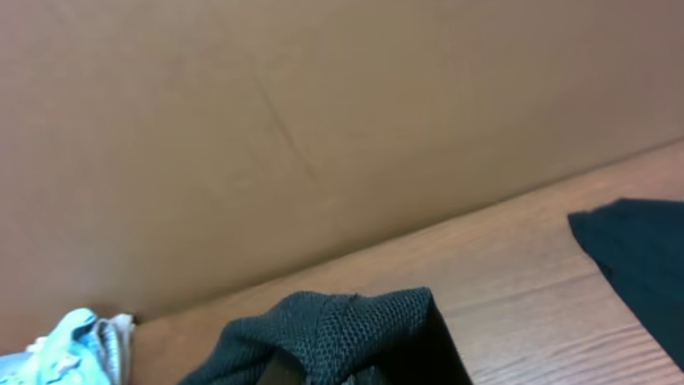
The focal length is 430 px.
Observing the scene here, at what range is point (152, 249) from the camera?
735 mm

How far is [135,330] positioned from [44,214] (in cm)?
34.1

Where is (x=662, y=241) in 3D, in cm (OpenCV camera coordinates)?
(43.3, 6.7, 59.2)

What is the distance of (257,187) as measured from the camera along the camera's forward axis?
66.5cm

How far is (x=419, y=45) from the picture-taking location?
1.745 ft

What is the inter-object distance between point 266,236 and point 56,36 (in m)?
0.43

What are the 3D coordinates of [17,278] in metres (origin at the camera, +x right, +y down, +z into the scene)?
(-0.589, 0.157, 0.750)

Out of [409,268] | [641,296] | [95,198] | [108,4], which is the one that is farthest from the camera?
[409,268]

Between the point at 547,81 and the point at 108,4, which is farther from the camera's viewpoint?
the point at 547,81

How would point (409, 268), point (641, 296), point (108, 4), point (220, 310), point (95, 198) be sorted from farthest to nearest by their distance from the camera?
point (220, 310) > point (409, 268) > point (95, 198) > point (641, 296) > point (108, 4)

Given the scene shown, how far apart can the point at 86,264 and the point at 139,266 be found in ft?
0.29

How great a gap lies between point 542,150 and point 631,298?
0.24 metres

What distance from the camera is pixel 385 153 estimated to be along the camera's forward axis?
65.1 cm

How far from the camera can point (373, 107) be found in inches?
23.12

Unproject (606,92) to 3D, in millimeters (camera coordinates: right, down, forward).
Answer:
(380, -143, 623)

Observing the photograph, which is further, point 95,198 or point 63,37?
point 95,198

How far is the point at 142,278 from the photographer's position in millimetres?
793

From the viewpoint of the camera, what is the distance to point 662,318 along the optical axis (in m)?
0.54

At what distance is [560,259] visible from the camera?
2.103 feet

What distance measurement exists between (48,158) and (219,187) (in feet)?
0.78

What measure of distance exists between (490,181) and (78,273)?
2.454ft

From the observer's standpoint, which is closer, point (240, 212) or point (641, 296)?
point (641, 296)

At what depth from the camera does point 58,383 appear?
0.70 meters
